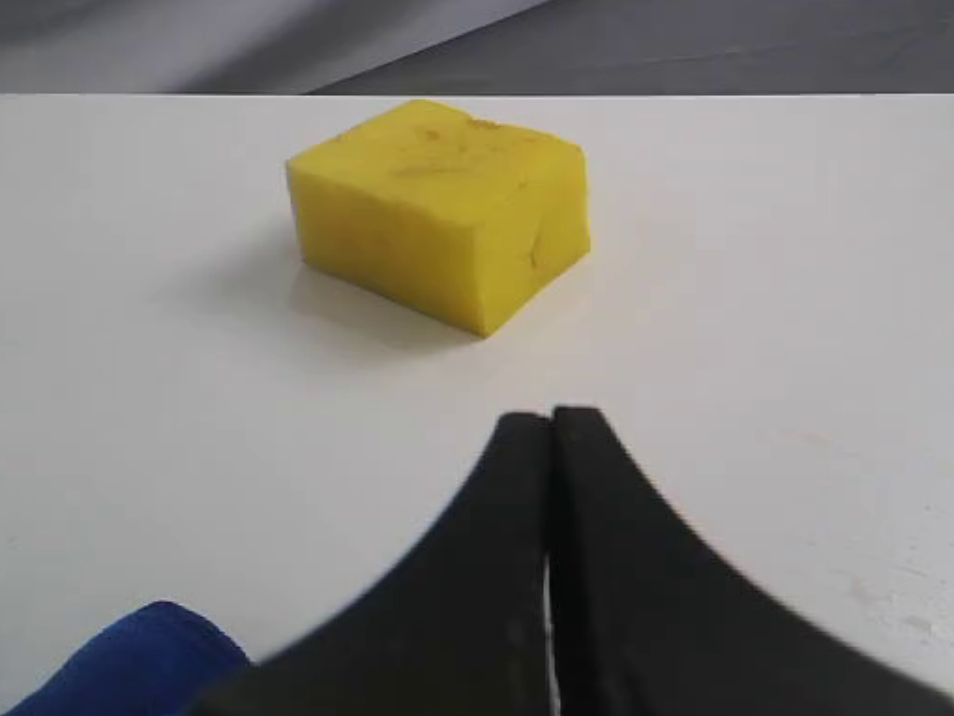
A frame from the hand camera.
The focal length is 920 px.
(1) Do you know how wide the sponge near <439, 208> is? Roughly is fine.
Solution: 148 mm.
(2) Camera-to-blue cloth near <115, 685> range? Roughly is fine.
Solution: 252 mm.
